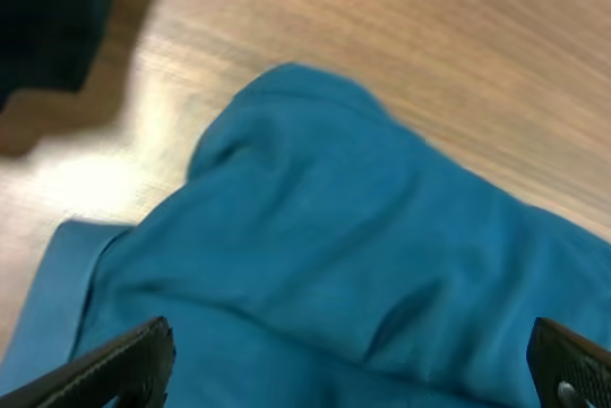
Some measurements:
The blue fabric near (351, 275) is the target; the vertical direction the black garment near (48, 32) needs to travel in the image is down.
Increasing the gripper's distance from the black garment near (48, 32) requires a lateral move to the right.
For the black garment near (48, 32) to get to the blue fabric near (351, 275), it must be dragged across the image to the right.
